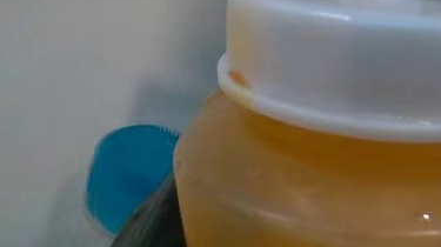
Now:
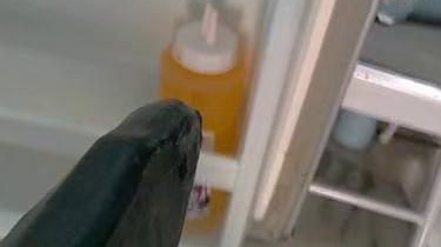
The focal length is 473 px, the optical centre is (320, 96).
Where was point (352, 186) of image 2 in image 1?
out of view
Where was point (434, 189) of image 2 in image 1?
out of view
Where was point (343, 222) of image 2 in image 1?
out of view
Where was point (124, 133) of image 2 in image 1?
on the gripper
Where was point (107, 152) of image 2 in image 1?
on the gripper
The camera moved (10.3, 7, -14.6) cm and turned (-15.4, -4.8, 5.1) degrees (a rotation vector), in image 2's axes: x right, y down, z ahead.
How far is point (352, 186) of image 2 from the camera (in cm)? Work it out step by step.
In image 1: out of view, so can't triangulate
Depth ≈ 87.7 cm
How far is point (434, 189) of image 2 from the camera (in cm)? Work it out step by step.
In image 1: out of view, so can't triangulate
Depth ≈ 66.4 cm
